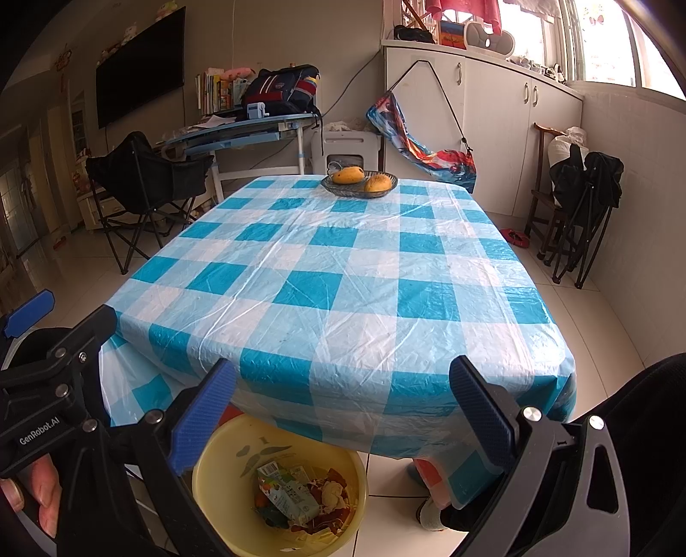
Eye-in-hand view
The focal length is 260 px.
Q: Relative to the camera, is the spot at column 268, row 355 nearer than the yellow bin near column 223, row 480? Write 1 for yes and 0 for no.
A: 1
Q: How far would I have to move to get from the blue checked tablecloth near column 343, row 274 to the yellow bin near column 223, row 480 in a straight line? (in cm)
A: It's about 34.5 cm.
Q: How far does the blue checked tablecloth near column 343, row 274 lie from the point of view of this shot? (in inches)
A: The camera is 10.5 in from the blue checked tablecloth near column 343, row 274.
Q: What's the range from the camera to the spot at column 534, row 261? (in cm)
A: It's about 110.3 cm away.
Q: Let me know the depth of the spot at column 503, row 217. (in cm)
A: 131.0 cm.
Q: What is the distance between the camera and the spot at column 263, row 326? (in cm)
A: The spot at column 263, row 326 sits about 20.7 cm away.
